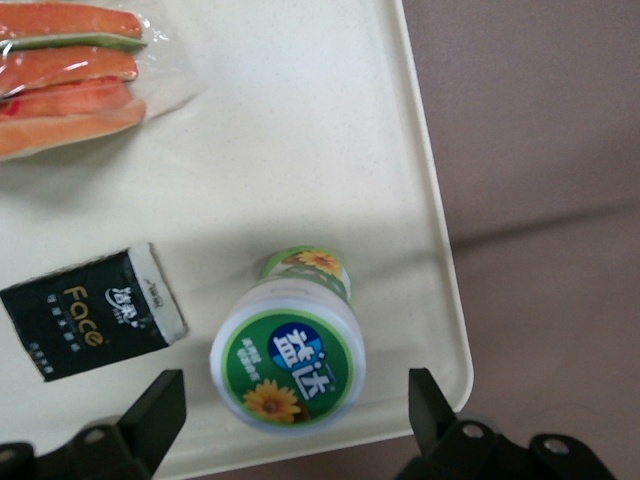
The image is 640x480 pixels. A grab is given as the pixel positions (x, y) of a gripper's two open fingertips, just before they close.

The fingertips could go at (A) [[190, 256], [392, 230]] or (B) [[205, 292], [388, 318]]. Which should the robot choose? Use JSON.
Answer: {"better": "B", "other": "slips"}

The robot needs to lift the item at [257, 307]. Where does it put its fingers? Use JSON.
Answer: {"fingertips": [[204, 313], [383, 349]]}

